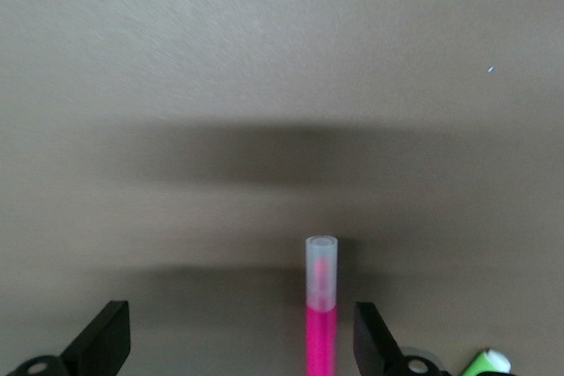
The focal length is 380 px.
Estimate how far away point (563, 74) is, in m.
0.18
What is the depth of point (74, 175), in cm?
18.2
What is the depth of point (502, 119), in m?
0.18
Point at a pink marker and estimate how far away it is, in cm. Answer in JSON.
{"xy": [319, 321], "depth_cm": 19.6}
